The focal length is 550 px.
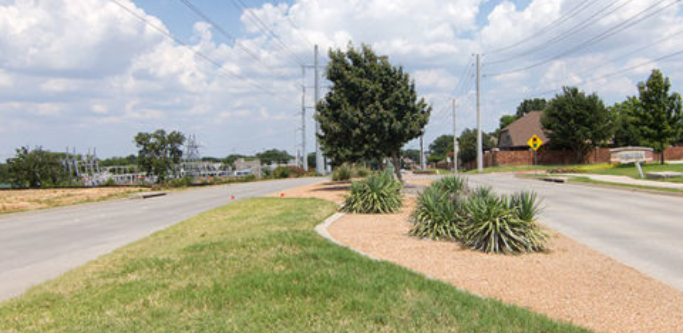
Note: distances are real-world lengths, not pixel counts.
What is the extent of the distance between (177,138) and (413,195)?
95.8 feet

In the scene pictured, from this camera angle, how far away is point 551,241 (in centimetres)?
1055

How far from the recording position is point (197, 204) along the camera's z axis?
24624 millimetres

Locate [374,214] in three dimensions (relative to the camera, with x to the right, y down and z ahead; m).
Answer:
(0.96, 1.32, 15.28)

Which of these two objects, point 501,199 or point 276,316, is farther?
point 501,199

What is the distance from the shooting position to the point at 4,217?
22.3m

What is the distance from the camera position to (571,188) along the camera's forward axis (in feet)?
85.0

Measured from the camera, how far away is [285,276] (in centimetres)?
680

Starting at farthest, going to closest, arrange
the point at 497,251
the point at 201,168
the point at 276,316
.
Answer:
1. the point at 201,168
2. the point at 497,251
3. the point at 276,316

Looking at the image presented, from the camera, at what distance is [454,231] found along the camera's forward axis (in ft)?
35.9

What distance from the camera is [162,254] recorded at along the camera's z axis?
9.35 m

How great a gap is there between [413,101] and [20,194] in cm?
2864

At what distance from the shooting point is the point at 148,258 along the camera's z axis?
29.4 ft

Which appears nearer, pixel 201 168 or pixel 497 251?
pixel 497 251

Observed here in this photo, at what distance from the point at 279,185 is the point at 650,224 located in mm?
32100

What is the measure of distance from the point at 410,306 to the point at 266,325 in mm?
1430

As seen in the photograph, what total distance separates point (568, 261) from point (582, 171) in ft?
120

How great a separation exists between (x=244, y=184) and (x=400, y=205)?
34.6 m

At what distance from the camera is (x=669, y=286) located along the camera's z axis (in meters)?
7.01

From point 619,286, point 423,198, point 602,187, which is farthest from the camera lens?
point 602,187

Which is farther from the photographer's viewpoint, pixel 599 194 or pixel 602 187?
pixel 602 187

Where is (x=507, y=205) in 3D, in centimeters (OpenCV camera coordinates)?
(311, 73, 1008)

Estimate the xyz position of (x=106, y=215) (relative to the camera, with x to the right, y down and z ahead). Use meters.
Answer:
(-8.43, 1.77, 20.83)
